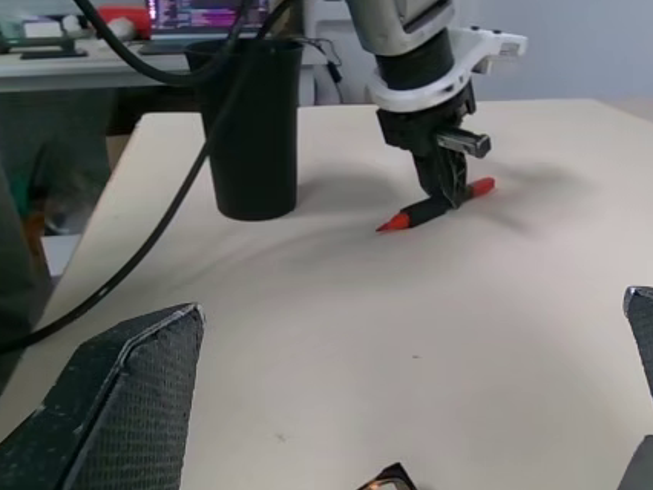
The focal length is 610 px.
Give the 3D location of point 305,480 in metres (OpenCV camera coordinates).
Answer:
(-0.008, 0.085, 0.212)

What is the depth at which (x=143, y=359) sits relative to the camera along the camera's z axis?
0.251ft

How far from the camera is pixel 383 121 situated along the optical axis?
39.9 centimetres

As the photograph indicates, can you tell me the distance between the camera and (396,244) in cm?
39.1

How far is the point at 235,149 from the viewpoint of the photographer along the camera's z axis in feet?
1.340

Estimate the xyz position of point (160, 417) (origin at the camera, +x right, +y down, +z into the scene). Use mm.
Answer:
(-22, 23, 79)

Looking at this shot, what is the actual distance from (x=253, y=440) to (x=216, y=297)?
0.117 meters

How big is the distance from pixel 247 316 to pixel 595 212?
0.268 meters

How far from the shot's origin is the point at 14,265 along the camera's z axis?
0.944 metres

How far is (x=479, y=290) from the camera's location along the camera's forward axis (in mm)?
333

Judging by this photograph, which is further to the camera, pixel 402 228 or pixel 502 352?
pixel 402 228

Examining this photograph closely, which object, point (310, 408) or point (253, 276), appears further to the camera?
point (253, 276)

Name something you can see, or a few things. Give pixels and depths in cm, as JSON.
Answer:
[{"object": "black cup", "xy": [253, 127], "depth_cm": 40.2}]

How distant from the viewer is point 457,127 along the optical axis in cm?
39.0

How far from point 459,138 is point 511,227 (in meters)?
0.075

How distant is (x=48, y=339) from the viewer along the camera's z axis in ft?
0.980

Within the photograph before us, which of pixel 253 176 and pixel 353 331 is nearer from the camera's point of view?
pixel 353 331

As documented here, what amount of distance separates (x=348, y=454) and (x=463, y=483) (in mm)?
44
